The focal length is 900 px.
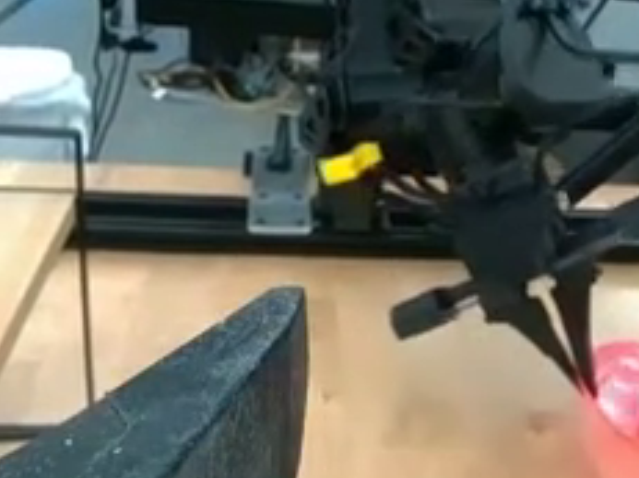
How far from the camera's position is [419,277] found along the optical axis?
716 mm

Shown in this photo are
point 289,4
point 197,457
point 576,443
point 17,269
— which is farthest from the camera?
point 289,4

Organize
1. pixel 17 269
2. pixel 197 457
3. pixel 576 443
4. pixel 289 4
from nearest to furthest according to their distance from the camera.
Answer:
pixel 197 457 < pixel 17 269 < pixel 576 443 < pixel 289 4

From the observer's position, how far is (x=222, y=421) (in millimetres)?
76

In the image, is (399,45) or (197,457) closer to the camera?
(197,457)

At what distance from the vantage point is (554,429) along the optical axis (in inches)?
21.62

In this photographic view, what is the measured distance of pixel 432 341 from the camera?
0.632m

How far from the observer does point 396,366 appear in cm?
60.5

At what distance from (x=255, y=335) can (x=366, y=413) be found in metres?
0.475

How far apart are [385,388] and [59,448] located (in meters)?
0.520

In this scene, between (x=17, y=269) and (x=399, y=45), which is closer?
(x=17, y=269)

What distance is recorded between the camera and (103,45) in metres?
1.157

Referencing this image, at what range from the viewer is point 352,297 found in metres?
0.684

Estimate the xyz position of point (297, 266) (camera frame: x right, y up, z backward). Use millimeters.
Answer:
(-15, -21, -721)

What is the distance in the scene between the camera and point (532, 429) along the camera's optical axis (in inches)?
21.59

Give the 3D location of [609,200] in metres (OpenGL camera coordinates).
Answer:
(0.289, 0.038, -0.861)

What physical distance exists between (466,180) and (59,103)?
1.453 meters

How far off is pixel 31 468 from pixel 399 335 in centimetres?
49.9

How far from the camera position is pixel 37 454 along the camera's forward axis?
7.1cm

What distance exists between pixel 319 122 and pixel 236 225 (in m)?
0.110

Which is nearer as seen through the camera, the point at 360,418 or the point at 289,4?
the point at 360,418

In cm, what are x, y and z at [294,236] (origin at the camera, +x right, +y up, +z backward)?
(-1.8, 0.3, -73.5)

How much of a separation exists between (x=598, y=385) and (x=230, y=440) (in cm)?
54.9
